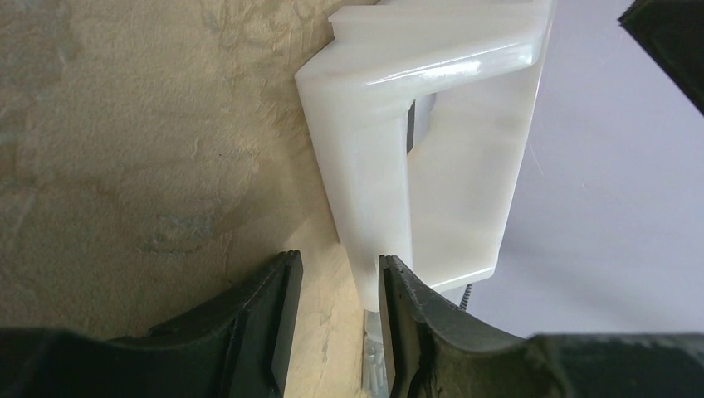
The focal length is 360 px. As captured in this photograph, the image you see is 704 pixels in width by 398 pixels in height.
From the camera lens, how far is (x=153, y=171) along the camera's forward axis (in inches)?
3.55

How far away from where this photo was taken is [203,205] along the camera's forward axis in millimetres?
107

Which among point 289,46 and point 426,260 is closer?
point 289,46

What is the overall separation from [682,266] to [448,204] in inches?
21.97

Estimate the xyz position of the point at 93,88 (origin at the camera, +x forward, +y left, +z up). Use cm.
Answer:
(7.4, 5.6, 2.4)

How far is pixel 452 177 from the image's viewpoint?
0.213 m

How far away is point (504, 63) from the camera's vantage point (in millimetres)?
111

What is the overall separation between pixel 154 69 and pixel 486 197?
173 millimetres

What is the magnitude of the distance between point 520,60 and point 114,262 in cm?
12.8

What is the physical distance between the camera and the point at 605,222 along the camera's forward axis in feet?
1.842

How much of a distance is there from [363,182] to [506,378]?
0.091m

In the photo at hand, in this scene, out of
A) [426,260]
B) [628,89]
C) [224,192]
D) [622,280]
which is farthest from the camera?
[622,280]

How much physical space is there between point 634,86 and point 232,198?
1.825 feet

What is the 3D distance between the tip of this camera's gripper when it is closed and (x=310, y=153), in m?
0.047

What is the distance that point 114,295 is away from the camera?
87mm

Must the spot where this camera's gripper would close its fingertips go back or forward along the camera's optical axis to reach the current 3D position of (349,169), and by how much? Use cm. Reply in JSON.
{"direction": "back", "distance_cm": 2.7}

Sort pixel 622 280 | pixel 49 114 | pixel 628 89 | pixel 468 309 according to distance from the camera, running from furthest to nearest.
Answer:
pixel 468 309
pixel 622 280
pixel 628 89
pixel 49 114

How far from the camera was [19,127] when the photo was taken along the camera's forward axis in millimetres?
65

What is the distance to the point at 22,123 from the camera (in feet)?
0.214

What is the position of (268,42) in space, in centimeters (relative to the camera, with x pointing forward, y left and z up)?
(11.7, 3.0, 5.3)

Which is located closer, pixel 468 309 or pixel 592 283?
pixel 592 283

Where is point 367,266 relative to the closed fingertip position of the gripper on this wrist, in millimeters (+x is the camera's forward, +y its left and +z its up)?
(3, -12, -3)

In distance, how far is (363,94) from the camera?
0.108 meters

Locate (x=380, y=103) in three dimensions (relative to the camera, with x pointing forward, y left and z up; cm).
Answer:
(11.0, -0.7, 3.1)

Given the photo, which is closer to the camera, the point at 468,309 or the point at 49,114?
the point at 49,114

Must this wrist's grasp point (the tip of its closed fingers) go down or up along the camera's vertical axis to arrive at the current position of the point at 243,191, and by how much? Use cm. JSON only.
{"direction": "up", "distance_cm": 2.8}

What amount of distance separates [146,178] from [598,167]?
60.8cm
